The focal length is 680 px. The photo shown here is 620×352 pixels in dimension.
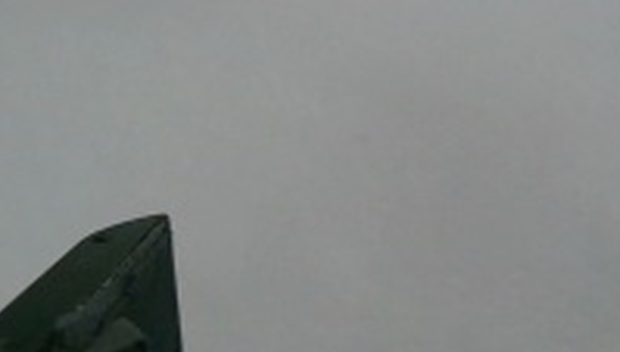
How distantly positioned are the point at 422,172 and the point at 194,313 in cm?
7.3

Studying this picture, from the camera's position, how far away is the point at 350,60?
0.719ft

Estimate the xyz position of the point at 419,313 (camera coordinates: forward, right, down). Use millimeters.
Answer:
(167, 28, 35)

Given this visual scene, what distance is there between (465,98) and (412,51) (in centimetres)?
2.5

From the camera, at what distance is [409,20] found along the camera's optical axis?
0.747 ft

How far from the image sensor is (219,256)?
0.596 feet

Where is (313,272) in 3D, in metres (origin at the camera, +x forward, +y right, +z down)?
(0.177, 0.001, 0.025)

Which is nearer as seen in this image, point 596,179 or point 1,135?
point 596,179

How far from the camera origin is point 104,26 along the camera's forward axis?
0.24 m

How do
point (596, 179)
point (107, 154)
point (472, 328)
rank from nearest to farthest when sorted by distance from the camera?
point (472, 328) < point (596, 179) < point (107, 154)

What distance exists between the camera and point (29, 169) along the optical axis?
0.20 meters

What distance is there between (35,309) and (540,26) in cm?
19.2

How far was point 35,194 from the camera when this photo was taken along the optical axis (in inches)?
7.84

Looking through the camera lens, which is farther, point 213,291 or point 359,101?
point 359,101

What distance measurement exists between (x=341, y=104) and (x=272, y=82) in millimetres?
23

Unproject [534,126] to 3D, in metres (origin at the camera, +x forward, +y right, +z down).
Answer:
(0.198, 0.067, -0.015)

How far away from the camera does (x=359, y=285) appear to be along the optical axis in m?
0.17

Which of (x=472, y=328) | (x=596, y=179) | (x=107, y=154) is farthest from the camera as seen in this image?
(x=107, y=154)

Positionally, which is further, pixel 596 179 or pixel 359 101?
pixel 359 101

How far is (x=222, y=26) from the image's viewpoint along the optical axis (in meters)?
0.23

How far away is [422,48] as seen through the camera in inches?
8.65

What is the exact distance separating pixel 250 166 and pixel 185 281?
3.9cm

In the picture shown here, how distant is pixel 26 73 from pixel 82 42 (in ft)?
0.07
